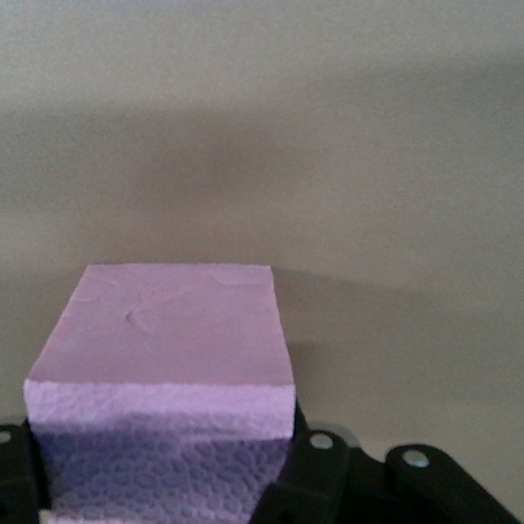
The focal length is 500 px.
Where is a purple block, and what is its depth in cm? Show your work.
Pixel: (160, 384)
Edges: (25, 394), (293, 394)
Apparent span = 293 - 25 = 268 px
True span ≈ 6.0 cm
Distance from the camera = focal length · true span / apparent span = 500 · 6.0 / 268 = 11.2 cm
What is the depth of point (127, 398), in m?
0.11
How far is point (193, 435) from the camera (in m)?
0.12
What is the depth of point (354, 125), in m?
0.14
